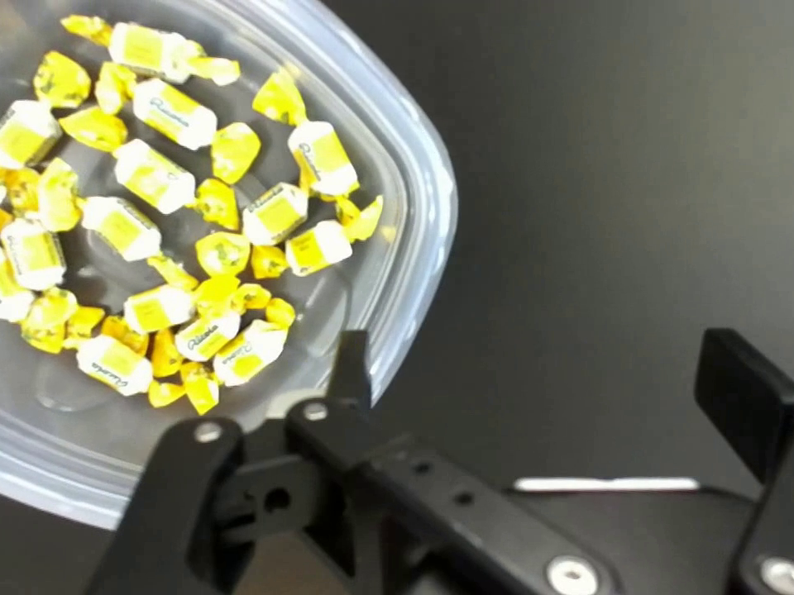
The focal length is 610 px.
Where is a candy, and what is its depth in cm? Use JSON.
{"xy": [30, 242], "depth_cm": 21.1}
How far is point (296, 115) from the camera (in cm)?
21.0
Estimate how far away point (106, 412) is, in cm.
22.2
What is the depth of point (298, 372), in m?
0.232
